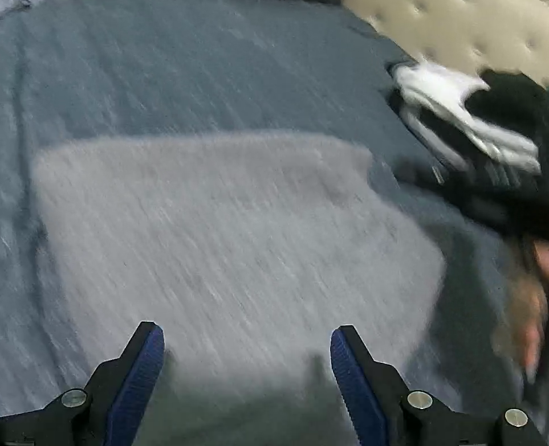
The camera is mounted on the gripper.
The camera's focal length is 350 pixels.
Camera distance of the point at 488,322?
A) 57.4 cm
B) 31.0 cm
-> B
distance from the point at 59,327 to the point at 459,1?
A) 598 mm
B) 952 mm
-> B
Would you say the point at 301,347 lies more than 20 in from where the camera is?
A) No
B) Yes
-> A
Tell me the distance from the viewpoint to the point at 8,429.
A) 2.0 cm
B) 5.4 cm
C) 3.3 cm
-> B
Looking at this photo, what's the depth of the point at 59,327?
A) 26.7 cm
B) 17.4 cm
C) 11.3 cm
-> B
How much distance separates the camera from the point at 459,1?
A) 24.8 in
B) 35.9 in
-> A
